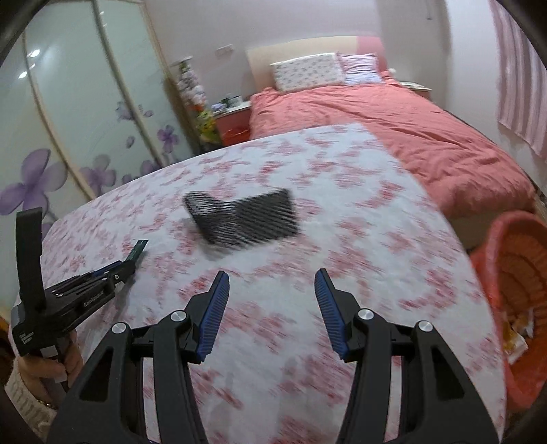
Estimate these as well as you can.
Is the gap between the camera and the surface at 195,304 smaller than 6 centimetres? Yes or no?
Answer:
No.
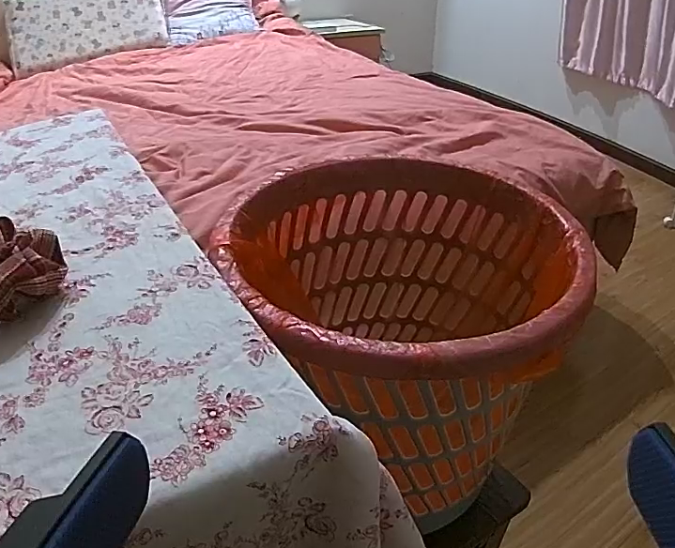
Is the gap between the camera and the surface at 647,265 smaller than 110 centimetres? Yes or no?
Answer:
No.
